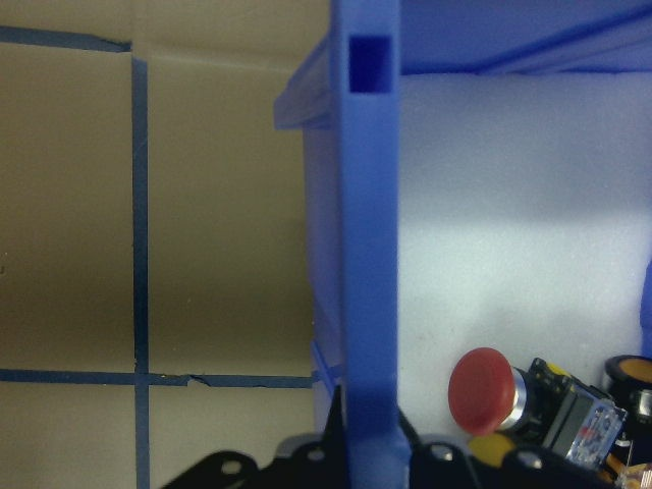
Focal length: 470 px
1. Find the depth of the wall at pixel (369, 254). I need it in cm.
10.4 cm.
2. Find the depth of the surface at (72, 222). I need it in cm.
33.2 cm.
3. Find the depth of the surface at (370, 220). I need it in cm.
10.2 cm.
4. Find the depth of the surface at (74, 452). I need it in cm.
36.6 cm.
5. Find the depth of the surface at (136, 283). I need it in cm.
34.4 cm.
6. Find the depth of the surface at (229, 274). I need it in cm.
35.0 cm.
